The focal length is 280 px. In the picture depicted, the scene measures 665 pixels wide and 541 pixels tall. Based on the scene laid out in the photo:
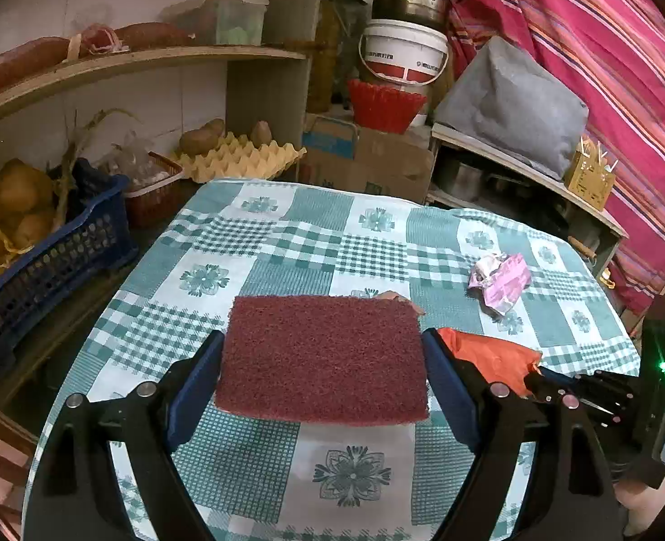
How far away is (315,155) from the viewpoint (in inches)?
28.46

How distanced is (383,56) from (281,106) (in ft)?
1.324

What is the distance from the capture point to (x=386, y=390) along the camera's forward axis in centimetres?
9.8

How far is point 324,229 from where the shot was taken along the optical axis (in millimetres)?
336

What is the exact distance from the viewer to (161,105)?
1.595ft

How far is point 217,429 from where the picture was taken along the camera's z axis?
0.151 meters

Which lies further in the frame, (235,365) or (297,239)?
(297,239)

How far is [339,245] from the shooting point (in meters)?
0.319

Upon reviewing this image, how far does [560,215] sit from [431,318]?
930mm

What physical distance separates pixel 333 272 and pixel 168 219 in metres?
0.333

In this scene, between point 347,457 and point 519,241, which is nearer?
point 347,457

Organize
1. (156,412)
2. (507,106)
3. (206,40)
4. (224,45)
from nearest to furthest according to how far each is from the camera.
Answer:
1. (156,412)
2. (224,45)
3. (206,40)
4. (507,106)

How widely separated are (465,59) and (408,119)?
0.529 meters

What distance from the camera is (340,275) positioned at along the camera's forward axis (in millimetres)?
282

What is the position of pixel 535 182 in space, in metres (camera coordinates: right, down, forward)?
(0.736, -0.307, 0.772)

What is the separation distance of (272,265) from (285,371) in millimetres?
185

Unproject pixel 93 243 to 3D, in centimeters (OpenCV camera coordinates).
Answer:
(-32.3, -3.3, 27.4)

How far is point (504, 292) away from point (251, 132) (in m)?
0.755

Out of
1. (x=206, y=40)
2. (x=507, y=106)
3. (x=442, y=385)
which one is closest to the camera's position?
(x=442, y=385)

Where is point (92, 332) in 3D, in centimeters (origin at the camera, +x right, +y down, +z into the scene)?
(-20.9, 5.7, 17.4)

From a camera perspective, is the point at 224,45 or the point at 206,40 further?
the point at 206,40

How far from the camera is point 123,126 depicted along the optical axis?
41.2 centimetres

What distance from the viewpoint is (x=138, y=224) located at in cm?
37.9
